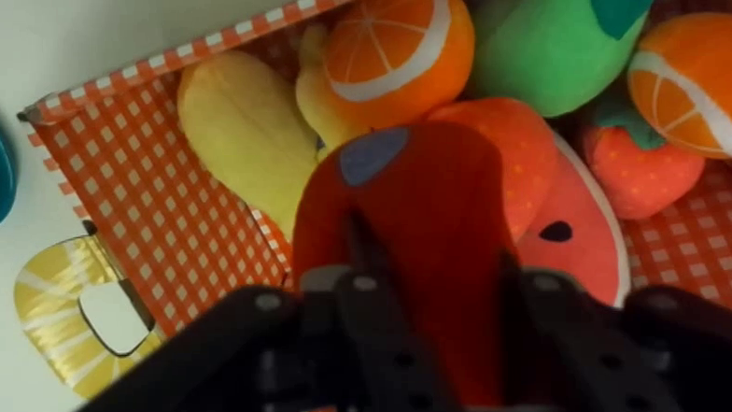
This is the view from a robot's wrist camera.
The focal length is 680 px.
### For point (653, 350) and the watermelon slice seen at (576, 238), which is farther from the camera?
The watermelon slice seen at (576, 238)

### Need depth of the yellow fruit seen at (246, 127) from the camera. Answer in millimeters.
273 millimeters

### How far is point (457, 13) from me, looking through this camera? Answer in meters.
0.24 meters

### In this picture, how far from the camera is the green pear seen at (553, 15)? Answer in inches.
9 inches

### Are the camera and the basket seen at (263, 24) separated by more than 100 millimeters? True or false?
True

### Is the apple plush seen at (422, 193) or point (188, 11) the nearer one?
The apple plush seen at (422, 193)

